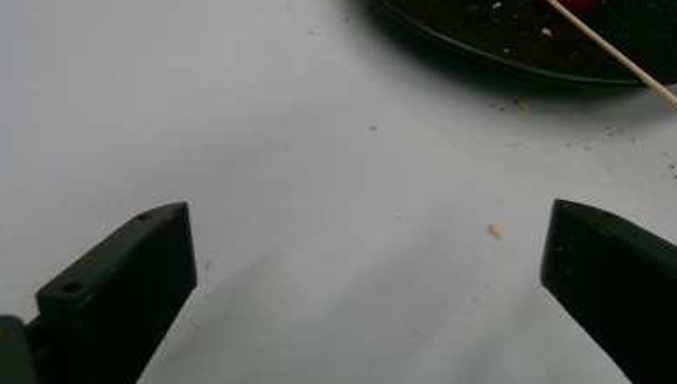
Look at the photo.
As seen in the photo, which lies farther from the camera: the surface at (321, 332) or the skewer at (623, 58)?
A. the surface at (321, 332) B. the skewer at (623, 58)
B
Need depth of the surface at (339, 49) from the camera.
A. 186 millimeters B. 333 millimeters
A
how far away is the surface at (49, 21) from the camera in this shot
A. 318 millimeters B. 181 millimeters C. 103 millimeters D. 560 millimeters
B
